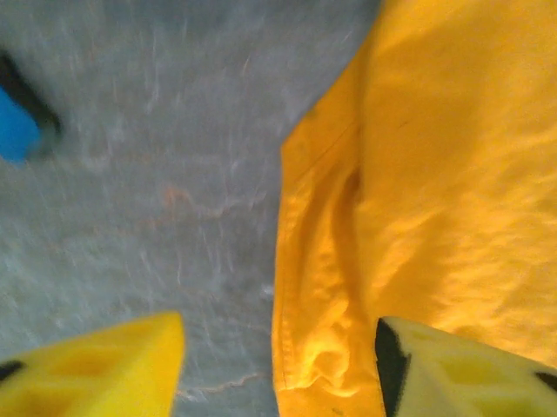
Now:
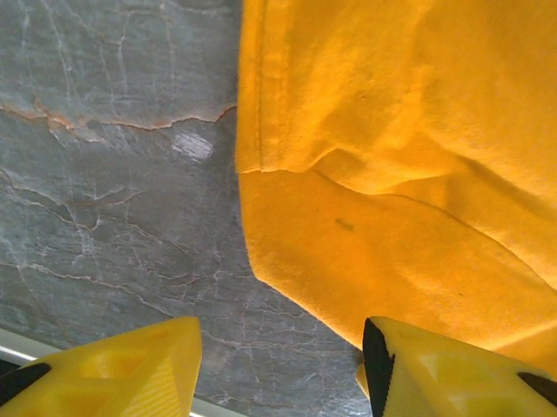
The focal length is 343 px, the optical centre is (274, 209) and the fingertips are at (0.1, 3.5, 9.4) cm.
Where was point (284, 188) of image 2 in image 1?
[299, 396]
